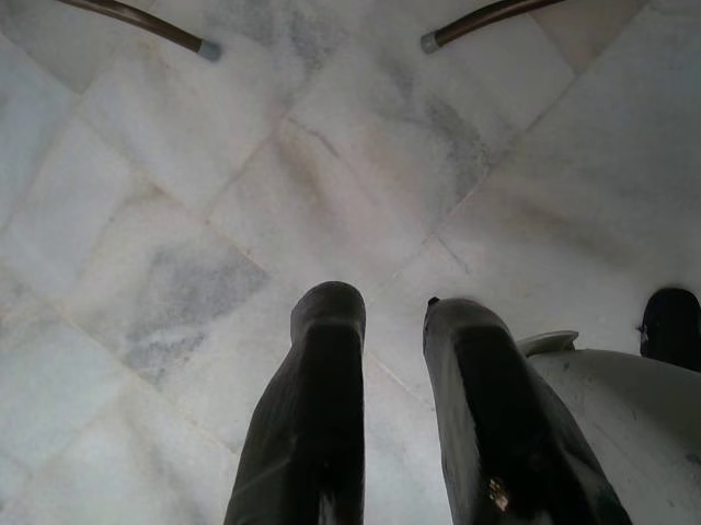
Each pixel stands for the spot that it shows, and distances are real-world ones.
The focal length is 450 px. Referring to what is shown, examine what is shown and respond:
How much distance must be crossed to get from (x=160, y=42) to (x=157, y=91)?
0.247 ft

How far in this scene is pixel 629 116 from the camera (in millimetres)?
603

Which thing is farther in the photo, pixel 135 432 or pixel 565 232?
pixel 135 432

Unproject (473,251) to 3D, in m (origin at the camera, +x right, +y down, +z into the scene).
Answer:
(0.167, -0.014, 0.625)

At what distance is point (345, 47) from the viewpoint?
64.3 centimetres

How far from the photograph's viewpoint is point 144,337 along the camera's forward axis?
0.678 metres

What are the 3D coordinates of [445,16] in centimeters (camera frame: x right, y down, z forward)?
(12.8, -35.0, 62.8)

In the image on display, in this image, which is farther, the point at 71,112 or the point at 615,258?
the point at 71,112

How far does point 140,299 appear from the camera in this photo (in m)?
0.678

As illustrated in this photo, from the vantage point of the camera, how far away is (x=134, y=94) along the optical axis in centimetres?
67.4

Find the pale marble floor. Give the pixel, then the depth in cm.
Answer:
(197, 220), 66.7 cm

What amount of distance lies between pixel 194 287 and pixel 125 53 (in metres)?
0.377

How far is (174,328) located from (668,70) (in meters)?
0.795

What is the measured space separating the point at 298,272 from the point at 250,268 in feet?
0.242

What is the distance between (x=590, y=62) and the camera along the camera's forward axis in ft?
1.996

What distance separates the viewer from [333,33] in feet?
2.114

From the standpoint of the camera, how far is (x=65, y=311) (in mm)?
690
